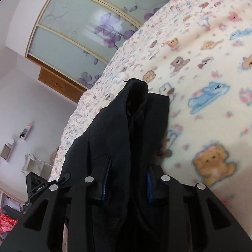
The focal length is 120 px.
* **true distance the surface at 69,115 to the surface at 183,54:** 3286 mm
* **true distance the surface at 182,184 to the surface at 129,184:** 45 mm
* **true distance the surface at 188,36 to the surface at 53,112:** 3253 mm
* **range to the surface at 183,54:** 168 mm
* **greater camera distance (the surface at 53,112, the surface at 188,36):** the surface at 53,112
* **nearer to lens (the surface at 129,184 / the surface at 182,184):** the surface at 182,184
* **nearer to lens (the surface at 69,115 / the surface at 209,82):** the surface at 209,82
